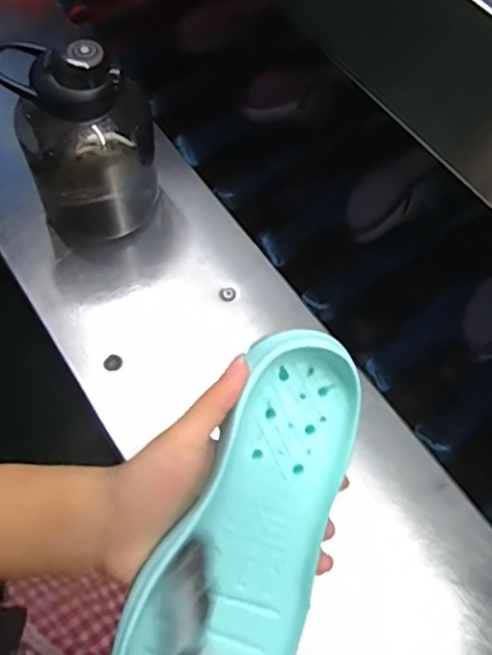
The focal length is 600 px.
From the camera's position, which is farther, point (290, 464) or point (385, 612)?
point (385, 612)

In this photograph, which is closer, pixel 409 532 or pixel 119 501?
pixel 119 501

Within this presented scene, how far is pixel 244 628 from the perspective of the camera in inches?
13.09

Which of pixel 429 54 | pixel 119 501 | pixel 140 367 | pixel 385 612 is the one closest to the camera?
pixel 119 501

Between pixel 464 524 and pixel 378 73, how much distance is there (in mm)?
552

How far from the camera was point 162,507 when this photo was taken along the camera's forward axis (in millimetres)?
319

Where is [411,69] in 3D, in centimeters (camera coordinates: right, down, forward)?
(21.8, -33.9, 73.2)

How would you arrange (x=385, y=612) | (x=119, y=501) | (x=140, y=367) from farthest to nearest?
(x=140, y=367) → (x=385, y=612) → (x=119, y=501)

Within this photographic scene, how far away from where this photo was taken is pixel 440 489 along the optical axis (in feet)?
1.90

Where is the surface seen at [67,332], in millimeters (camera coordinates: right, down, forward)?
(-181, 1, 622)

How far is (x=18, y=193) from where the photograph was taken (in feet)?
2.19

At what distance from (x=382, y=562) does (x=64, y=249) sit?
0.44 metres

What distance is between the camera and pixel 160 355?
0.62m

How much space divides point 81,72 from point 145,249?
0.22 meters

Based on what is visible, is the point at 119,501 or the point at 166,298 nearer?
the point at 119,501

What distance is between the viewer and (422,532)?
1.861ft

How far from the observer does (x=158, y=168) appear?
68.5 cm

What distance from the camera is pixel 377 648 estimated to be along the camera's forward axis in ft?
1.80

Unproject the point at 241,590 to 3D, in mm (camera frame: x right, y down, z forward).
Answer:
(-1, 134, 336)

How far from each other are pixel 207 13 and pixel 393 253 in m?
0.47

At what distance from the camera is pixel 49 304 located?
2.080 ft

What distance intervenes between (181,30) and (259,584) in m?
0.77

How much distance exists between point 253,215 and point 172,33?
330 mm
